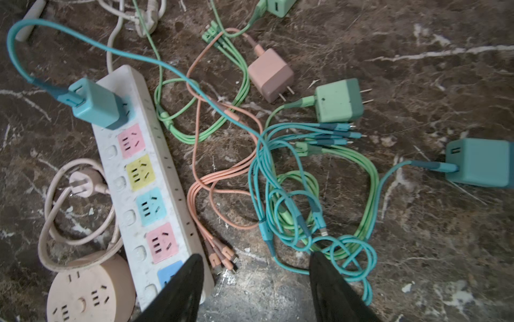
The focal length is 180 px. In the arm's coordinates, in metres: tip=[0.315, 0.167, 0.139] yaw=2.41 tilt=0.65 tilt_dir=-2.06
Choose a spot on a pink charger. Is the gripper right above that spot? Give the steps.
Pink charger: at (271, 75)
Spot straight below the gripper: (272, 223)
Gap right in the image: about 0.003 m
Gap up in the image: about 0.160 m
Image right, in the arm's axes = (cos(yaw), sin(yaw)) = (cos(2.41), sin(2.41)) = (-0.744, 0.668)
Image up, in the arm's axes = (-sin(yaw), cos(yaw)) = (-0.668, -0.744)
Move = gap right * image right + gap up * image up = 0.003 * (-0.744, 0.668) + 0.160 * (-0.668, -0.744) = (-0.109, -0.117) m
Goal = tip + move = (0.315, 0.167) + (-0.109, -0.117) = (0.206, 0.050) m
Distance to move = sqrt((-0.109)^2 + (-0.117)^2) = 0.160 m
Lined up (within 0.02 m)? 0.160 >= 0.02, so no
